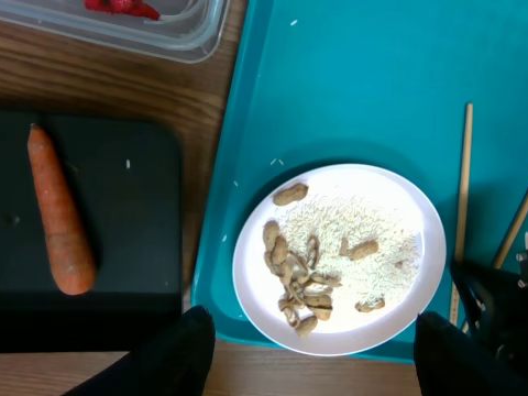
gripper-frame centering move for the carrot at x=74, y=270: Left: 18 cm and down: 9 cm
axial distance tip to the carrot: 14 cm
